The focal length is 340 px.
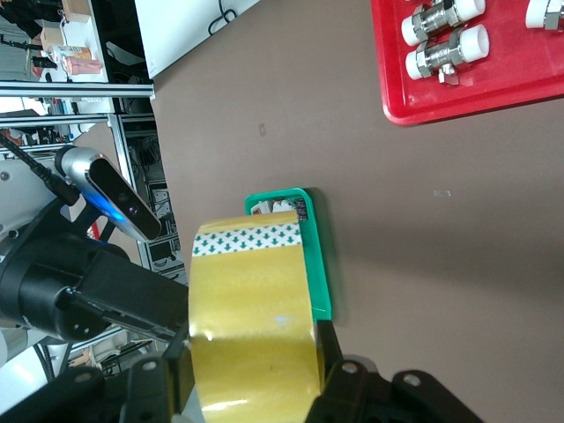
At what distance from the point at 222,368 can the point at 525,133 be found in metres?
0.503

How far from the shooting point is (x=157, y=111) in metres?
1.360

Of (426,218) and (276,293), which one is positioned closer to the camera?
(276,293)

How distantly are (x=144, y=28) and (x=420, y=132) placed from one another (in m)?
1.195

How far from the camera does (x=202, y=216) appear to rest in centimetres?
125.8

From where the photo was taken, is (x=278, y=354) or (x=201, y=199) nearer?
(x=278, y=354)

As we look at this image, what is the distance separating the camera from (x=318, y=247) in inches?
31.29

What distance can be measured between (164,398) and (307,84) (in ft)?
2.350

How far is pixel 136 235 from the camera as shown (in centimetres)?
25.7

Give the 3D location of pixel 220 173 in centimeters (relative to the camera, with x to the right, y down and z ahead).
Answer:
(-20.1, -12.6, 108.4)

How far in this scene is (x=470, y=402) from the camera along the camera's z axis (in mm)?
601

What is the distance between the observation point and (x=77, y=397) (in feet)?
0.324

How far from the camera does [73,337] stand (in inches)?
8.19

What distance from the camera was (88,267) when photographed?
208 millimetres

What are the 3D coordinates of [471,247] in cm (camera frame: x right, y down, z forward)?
(29.9, 5.5, 54.2)

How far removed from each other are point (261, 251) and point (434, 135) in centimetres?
49.7

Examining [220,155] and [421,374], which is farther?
[220,155]
